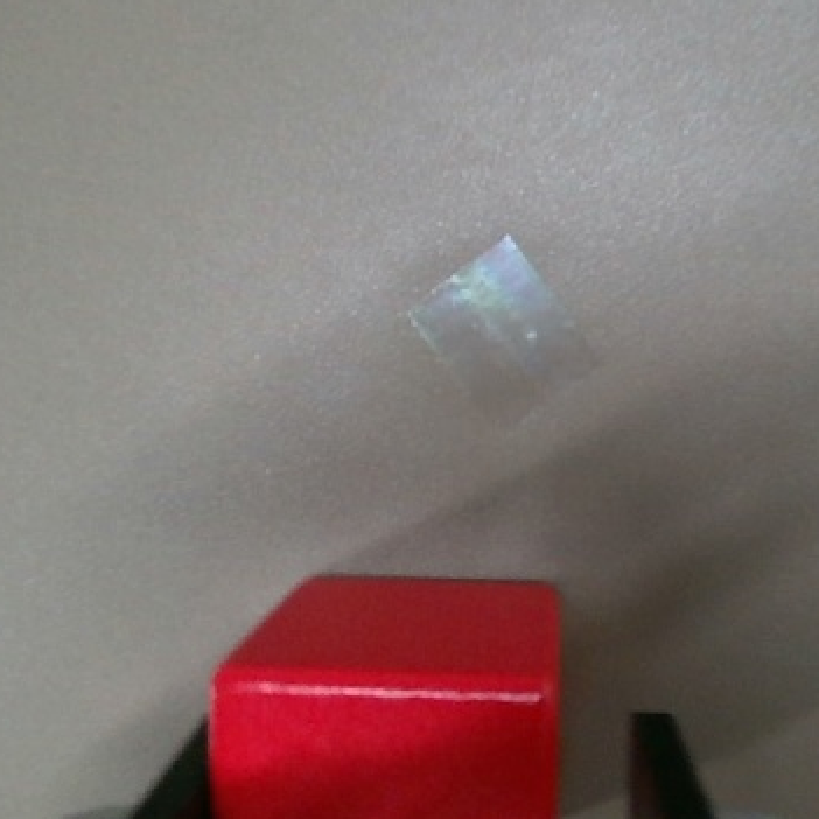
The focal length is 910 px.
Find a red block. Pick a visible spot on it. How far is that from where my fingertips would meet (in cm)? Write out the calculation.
Where the fingertips would meet: pixel (440, 753), depth: about 16.4 cm
Red block: pixel (383, 717), depth: about 12.4 cm
Ahead = object depth - fingertip depth = 12.4 - 16.4 = -4.0 cm
Right of the fingertips: about -0.5 cm
Down from the fingertips: about -2.0 cm
Distance = sqrt(ahead^2 + right^2 + down^2) = sqrt((-4.0)^2 + (-0.5)^2 + (-2.0)^2) = 4.5 cm
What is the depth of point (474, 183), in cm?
15.9
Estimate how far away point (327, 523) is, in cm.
16.7
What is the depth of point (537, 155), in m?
0.16
